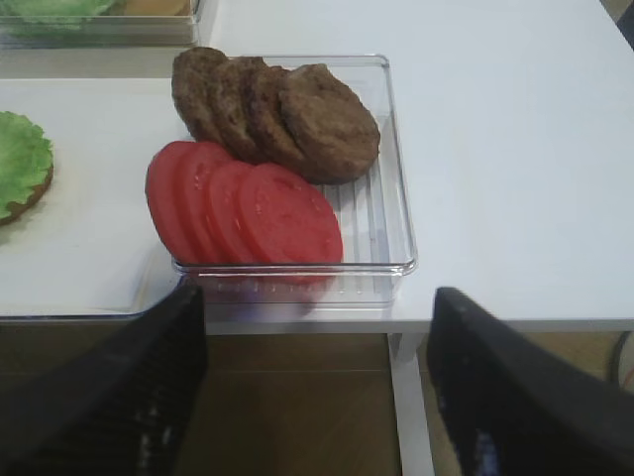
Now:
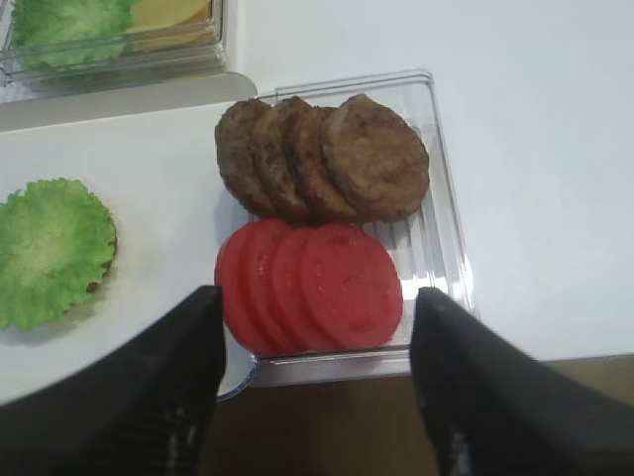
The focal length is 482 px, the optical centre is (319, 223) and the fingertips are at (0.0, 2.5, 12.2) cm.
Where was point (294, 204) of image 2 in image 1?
[243, 139]
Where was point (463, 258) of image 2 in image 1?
[409, 228]
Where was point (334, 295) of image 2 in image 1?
[272, 221]
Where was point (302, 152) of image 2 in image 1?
[258, 92]
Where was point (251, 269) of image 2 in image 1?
[188, 175]
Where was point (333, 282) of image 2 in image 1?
[272, 210]
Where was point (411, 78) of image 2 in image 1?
[369, 60]
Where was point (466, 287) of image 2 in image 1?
[410, 251]
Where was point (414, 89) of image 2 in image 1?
[371, 72]
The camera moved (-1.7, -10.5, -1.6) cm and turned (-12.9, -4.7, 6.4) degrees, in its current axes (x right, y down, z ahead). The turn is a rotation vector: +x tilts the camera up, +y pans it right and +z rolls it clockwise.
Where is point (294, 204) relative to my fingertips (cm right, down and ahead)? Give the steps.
Match in image 1: (243, 139)
Lens distortion: small
Without the rotation = (243, 139) rotated by (12.9, 4.7, -6.4) degrees = (264, 30)
Disparity in y = 30 - 204 = -174 px
Pixels from centre = 30 - 223 = -193 px
Depth = (focal length * move down - pixels from centre * move ahead) / disparity = (482 * (-10.5) - (-193) * (-1.6)) / (-174) = (-5061 - 308.8) / (-174) = -5369.8 / (-174) = 30.9 cm
Right of the camera = (x - centre x) * depth / focal length = (294 - 319) * 30.9 / 482 = -1.6 cm
Down from the camera = (y - centre y) * depth / focal length = (204 - 223) * 30.9 / 482 = -1.2 cm
Offset = (right, down, depth) - fingertips = (-1.6, -1.2, 30.9) - (0.0, 2.5, 12.2) = (-1.6, -3.7, 18.7) cm
Between the fingers? no
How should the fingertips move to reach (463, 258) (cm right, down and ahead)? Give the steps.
Match in image 1: (409, 228)
Lens distortion: small
Without the rotation = (409, 228) rotated by (12.9, 4.7, -6.4) degrees = (447, 104)
Disparity in y = 104 - 258 = -154 px
Pixels from centre = 104 - 223 = -119 px
Depth = (focal length * move down - pixels from centre * move ahead) / disparity = (482 * (-10.5) - (-119) * (-1.6)) / (-154) = (-5061 - 190.4) / (-154) = -5251.4 / (-154) = 34.1 cm
Right of the camera = (x - centre x) * depth / focal length = (463 - 319) * 34.1 / 482 = 10.2 cm
Down from the camera = (y - centre y) * depth / focal length = (258 - 223) * 34.1 / 482 = 2.5 cm
Offset = (right, down, depth) - fingertips = (10.2, 2.5, 34.1) - (0.0, 2.5, 12.2) = (10.2, 0.0, 21.9) cm
Between the fingers? no
